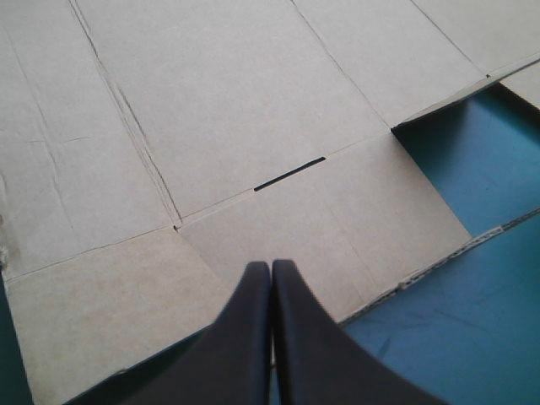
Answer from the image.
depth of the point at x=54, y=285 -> 239 mm.
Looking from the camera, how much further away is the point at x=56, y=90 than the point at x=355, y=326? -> 44 mm.
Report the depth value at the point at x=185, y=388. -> 62 mm.
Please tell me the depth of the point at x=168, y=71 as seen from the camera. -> 312 mm.
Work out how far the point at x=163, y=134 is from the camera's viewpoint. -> 288 mm.
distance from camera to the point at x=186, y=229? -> 261 mm.
